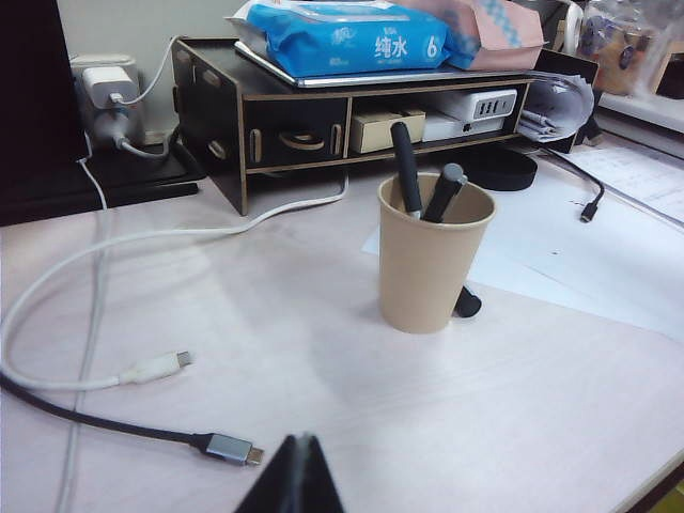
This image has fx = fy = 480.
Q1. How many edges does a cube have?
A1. A cube has twelve edges.

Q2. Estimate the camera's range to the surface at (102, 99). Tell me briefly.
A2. Somewhere near 483 mm.

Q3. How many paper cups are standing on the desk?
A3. There is one paper cup on the desk.

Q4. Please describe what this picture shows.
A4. The picture shows a cluttered pale desk with charging cables, a paper cup holding dark pen-like items, sheets of paper, and a dark organiser with packets on top.

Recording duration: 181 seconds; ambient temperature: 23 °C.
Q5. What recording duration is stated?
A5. The stated recording duration is 181 seconds.

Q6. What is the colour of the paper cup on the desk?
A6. Light brown.

